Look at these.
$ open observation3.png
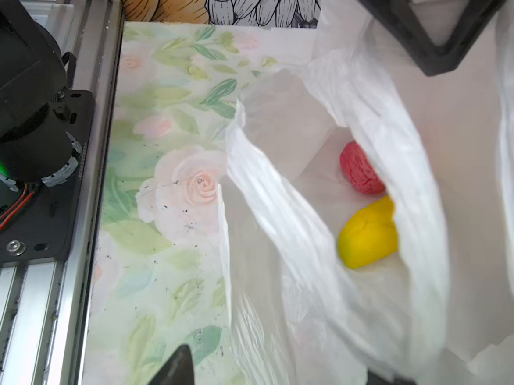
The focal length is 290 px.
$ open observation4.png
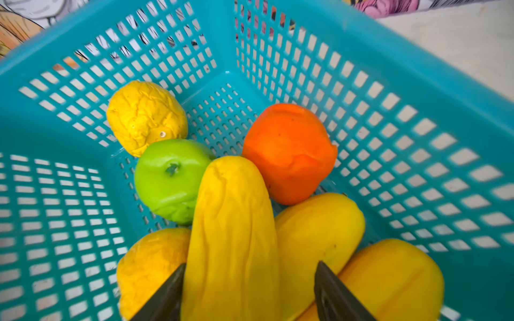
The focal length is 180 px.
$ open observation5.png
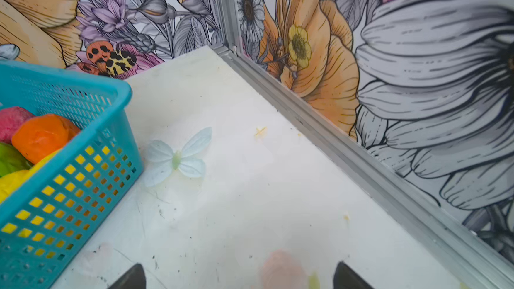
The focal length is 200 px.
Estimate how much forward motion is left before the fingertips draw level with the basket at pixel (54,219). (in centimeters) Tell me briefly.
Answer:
I'd say 7.5 cm.
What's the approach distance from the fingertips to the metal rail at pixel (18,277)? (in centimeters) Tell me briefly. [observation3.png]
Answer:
The metal rail at pixel (18,277) is 13.5 cm ahead.
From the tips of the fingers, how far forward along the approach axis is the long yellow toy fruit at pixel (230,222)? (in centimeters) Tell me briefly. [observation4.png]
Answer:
Around 0.8 cm to go.
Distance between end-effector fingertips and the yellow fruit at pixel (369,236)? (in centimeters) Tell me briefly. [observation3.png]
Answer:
20.6 cm from the fingertips.
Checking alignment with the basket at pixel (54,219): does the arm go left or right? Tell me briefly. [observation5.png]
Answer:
Left, no doubt.
